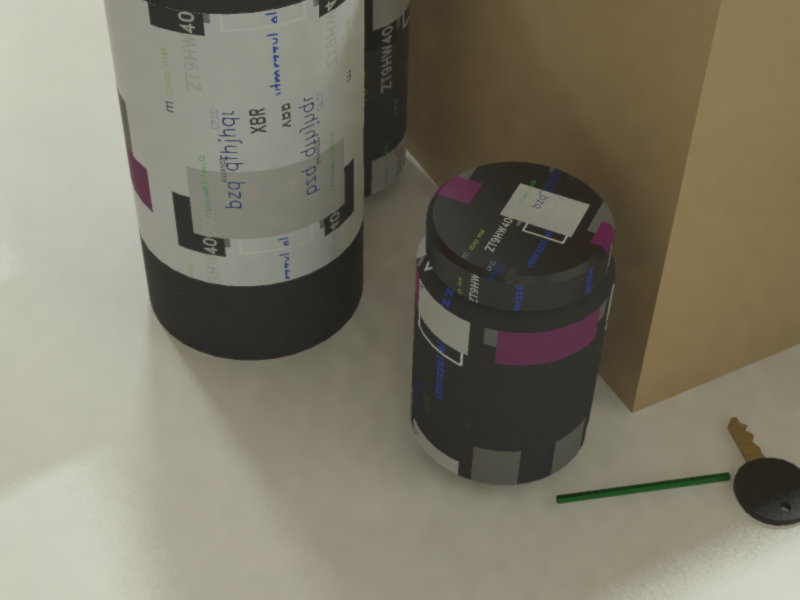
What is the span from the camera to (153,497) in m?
0.465

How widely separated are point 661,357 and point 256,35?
0.188 meters

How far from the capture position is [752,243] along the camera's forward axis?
46.3cm

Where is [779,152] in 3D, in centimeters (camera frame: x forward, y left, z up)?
(43.6, -12.5, 4.9)

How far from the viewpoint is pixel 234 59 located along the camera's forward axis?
0.417m

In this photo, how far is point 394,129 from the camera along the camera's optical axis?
0.565m

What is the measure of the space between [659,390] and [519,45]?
0.456 ft

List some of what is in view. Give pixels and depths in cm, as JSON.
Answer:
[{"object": "key", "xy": [765, 482], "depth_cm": 47.2}, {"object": "jar", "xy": [510, 320], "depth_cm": 41.2}]

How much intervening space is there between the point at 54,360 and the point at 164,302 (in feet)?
0.158

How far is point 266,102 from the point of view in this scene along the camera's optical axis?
0.431 meters

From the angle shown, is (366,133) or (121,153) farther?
(121,153)

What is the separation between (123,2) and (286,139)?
0.069 meters

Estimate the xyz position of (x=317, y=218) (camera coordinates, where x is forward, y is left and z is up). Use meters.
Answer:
(0.476, 0.030, 0.029)

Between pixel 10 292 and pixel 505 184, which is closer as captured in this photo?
pixel 505 184

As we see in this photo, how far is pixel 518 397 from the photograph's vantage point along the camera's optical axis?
43.3 cm

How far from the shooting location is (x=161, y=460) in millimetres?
477

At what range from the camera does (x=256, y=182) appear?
1.485 ft

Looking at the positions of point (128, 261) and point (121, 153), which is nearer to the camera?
point (128, 261)
